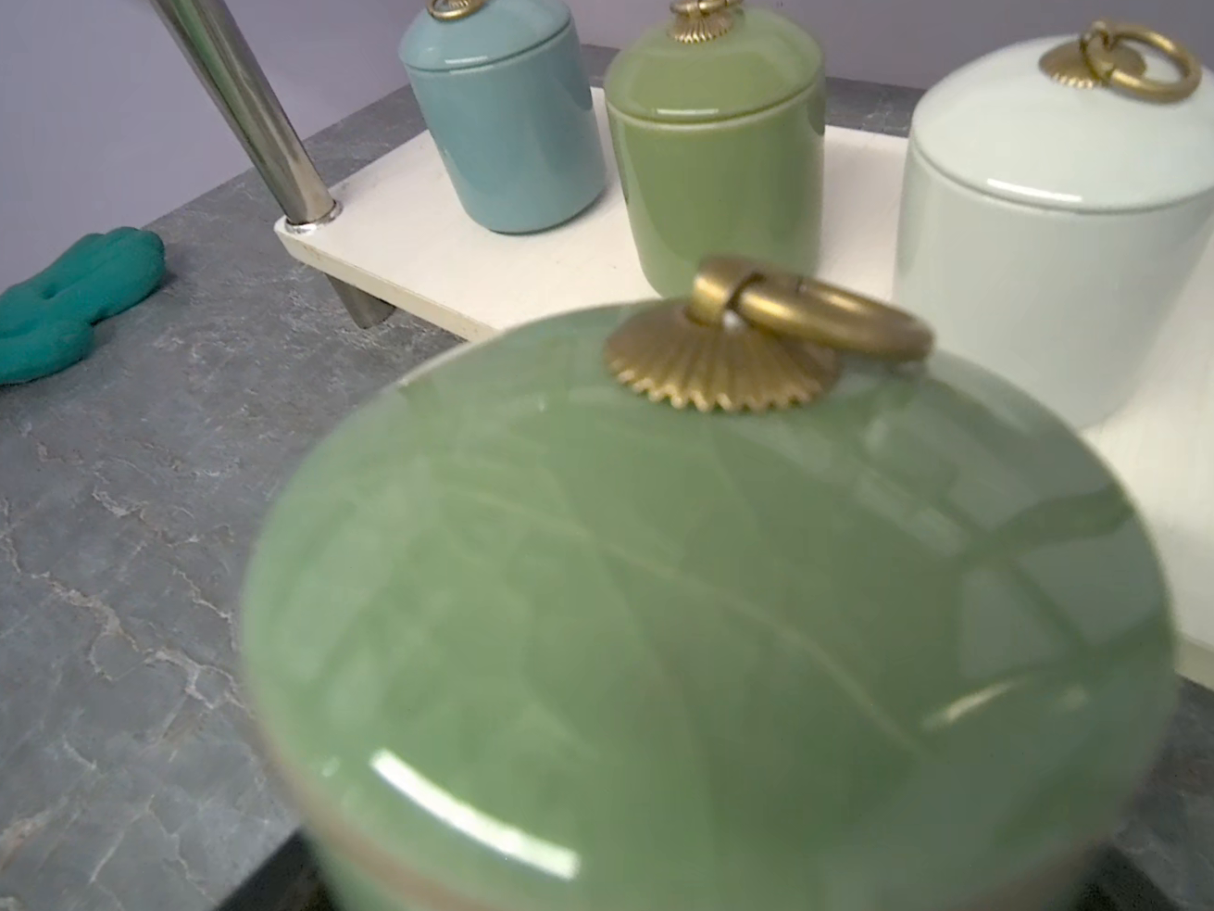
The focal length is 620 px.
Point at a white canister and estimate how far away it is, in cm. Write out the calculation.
Pixel: (1064, 213)
Edges: (910, 130), (1190, 274)
Span in the image = √((1190 - 910)² + (274 - 130)²) = 315 px
Actual span ≈ 7.4 cm
Distance from the camera = focal length × actual span / span in the image = 620 × 7.4 / 315 = 14.6 cm
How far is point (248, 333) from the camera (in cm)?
40.0
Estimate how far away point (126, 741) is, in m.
0.234
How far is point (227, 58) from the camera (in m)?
0.278
